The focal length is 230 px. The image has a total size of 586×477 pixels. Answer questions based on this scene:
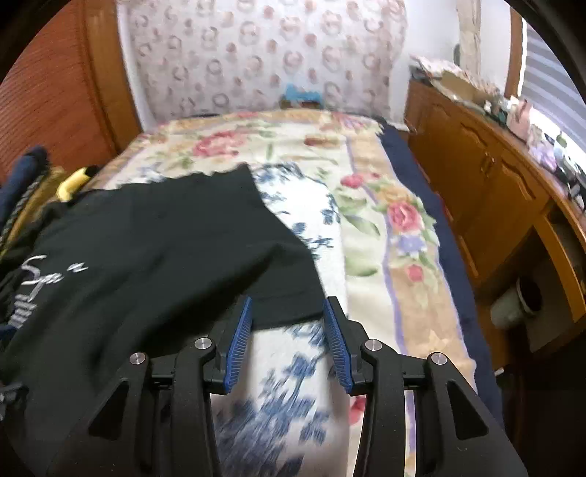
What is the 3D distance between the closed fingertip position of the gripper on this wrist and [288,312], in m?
0.006

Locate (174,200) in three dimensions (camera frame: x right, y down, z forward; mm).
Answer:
(-111, -42, 198)

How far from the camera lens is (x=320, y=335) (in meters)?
0.125

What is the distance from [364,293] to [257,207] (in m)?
0.326

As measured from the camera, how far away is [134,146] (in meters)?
0.944

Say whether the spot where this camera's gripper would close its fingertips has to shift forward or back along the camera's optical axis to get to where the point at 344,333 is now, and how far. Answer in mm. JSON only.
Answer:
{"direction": "back", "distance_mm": 44}

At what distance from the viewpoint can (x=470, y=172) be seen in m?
0.856

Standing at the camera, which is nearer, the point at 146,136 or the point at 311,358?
the point at 311,358

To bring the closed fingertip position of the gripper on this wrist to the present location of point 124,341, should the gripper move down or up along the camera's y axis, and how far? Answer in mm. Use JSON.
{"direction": "down", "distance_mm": 24}

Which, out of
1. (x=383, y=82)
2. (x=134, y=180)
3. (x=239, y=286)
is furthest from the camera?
(x=383, y=82)

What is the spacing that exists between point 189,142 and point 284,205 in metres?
1.012

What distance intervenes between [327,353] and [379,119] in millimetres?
2022

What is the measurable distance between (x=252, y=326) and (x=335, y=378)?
58 millimetres

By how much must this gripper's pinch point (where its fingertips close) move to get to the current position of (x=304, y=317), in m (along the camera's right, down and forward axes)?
(0.009, 0.008, 0.002)

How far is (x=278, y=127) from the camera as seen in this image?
0.967m

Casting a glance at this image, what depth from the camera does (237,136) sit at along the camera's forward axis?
93.7 centimetres

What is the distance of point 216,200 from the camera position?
0.194m

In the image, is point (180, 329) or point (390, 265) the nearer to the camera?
point (180, 329)

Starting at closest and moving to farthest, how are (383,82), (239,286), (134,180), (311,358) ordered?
(311,358), (239,286), (134,180), (383,82)

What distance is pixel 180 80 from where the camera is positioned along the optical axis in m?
1.437

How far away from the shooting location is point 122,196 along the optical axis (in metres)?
0.217

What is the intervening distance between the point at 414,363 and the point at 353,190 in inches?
24.76

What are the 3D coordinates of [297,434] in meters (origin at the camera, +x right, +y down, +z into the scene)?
(0.005, 0.102, 0.089)

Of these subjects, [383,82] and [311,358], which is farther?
[383,82]

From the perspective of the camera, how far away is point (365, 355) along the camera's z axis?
0.232 ft

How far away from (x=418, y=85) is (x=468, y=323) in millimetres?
1746

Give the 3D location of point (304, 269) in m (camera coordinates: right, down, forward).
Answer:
(0.011, 0.017, 0.150)
